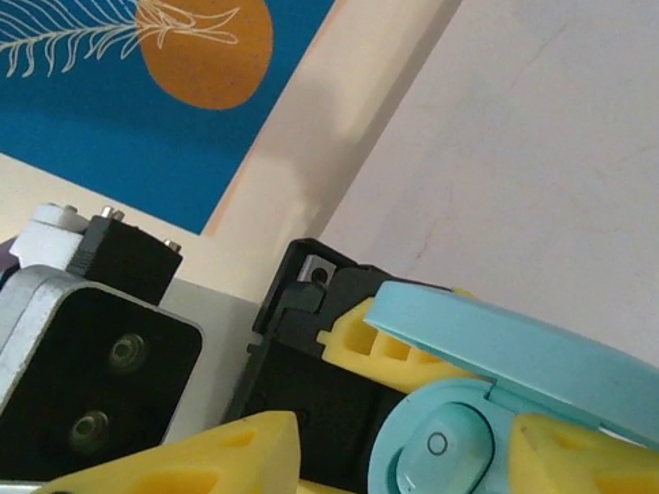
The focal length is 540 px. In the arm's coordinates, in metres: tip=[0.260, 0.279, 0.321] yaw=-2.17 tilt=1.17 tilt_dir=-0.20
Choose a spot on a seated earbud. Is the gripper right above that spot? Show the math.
Seated earbud: pixel (441, 457)
Going straight down, the gripper lands at: (442, 447)
Error right in the picture ≈ -0.001 m
Error up in the picture ≈ -0.002 m
Picture right, in the arm's axes = (cos(yaw), sin(yaw)) = (cos(-2.17), sin(-2.17)) = (-0.564, -0.826)
Picture up, in the arm's axes = (-sin(yaw), cos(yaw)) = (0.826, -0.564)
Move = error right × picture right + error up × picture up = -0.001 × (-0.564, -0.826) + (-0.002) × (0.826, -0.564) = (-0.001, 0.002) m
New position = tip + move = (0.260, 0.279) + (-0.001, 0.002) = (0.259, 0.281) m
Distance to move = √((-0.001)² + 0.002²) = 0.002 m
Lined up (within 0.02 m)? 0.002 < 0.02, so yes
